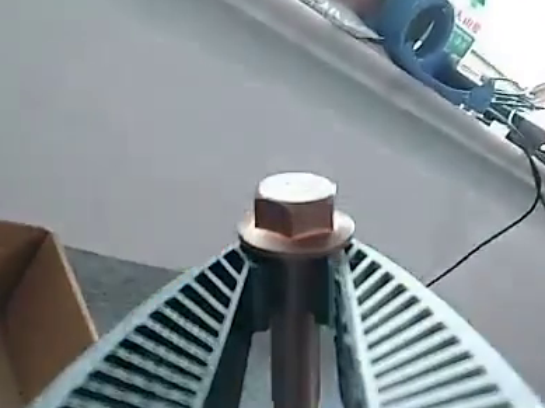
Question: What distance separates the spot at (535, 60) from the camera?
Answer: The camera sees the spot at (535, 60) at a depth of 133.1 centimeters.

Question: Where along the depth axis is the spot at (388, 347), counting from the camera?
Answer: The z-distance from the camera to the spot at (388, 347) is 9.4 centimeters.

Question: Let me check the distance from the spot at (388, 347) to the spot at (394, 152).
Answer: Taking depth into account, the spot at (388, 347) and the spot at (394, 152) are 54.6 centimeters apart.

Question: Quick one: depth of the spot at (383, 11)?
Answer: Measured from the camera, the spot at (383, 11) is 54.6 centimeters away.

